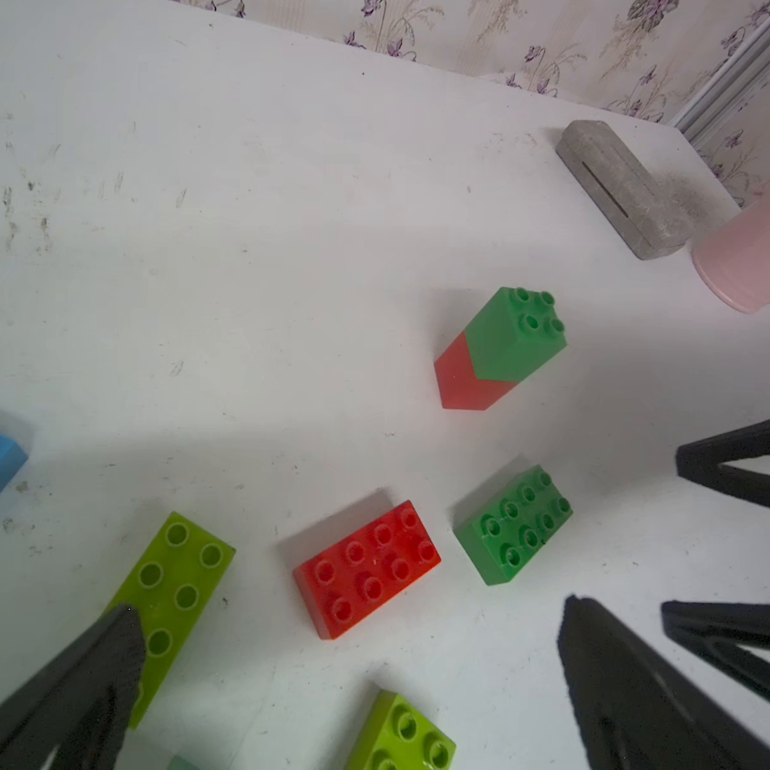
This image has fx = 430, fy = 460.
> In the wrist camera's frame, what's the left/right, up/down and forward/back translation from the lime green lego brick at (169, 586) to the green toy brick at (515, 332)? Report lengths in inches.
6.0 in right; 3.8 in up; 1.9 in forward
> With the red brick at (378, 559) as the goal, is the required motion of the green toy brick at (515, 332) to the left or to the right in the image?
Left
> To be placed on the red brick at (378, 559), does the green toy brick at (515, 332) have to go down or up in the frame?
Down
